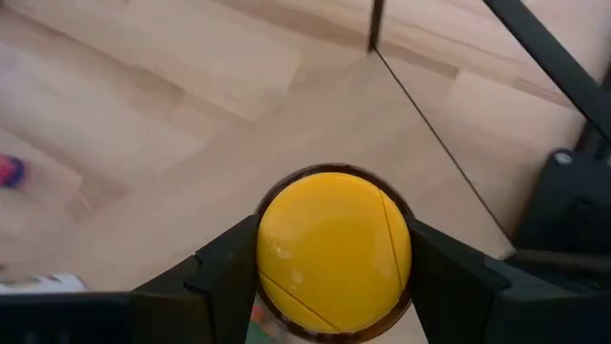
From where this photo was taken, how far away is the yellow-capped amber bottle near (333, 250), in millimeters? approx. 88 mm
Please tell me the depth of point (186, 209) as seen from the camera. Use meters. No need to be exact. approx. 0.27 m
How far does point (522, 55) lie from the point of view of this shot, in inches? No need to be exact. approx. 12 in
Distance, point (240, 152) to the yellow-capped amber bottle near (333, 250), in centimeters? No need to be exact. approx. 20 cm
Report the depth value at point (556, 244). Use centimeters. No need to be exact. approx. 24 cm
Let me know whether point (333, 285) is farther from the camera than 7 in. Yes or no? no
